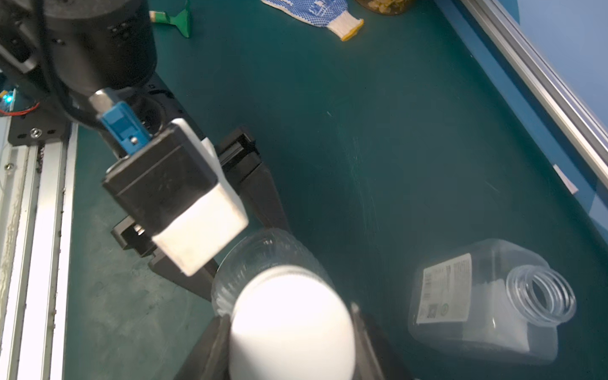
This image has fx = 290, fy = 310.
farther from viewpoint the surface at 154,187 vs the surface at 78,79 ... the surface at 78,79
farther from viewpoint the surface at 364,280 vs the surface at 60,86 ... the surface at 364,280
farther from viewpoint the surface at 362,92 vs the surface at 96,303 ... the surface at 362,92
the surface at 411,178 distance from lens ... 449 millimeters
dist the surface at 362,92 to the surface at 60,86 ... 446 millimeters
